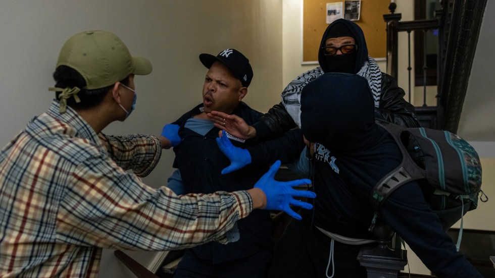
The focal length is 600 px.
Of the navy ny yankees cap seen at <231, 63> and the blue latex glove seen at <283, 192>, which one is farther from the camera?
Of the blue latex glove seen at <283, 192> and the navy ny yankees cap seen at <231, 63>, the more distant from the viewpoint is the navy ny yankees cap.
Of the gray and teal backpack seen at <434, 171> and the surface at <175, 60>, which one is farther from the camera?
Of the surface at <175, 60> and the gray and teal backpack seen at <434, 171>, the more distant from the viewpoint is the surface at <175, 60>.
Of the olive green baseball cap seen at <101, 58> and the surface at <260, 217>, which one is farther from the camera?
Of the surface at <260, 217> and the olive green baseball cap seen at <101, 58>, the more distant from the viewpoint is the surface at <260, 217>.
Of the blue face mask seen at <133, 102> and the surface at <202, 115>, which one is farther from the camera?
Of the surface at <202, 115> and the blue face mask seen at <133, 102>, the more distant from the viewpoint is the surface at <202, 115>.
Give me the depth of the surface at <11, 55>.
The scene depth at the surface at <11, 55> is 2.05 metres.
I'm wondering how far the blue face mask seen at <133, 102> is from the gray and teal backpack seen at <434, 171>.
The segment joining the gray and teal backpack seen at <434, 171> and the blue face mask seen at <133, 102> has a length of 0.91 metres.
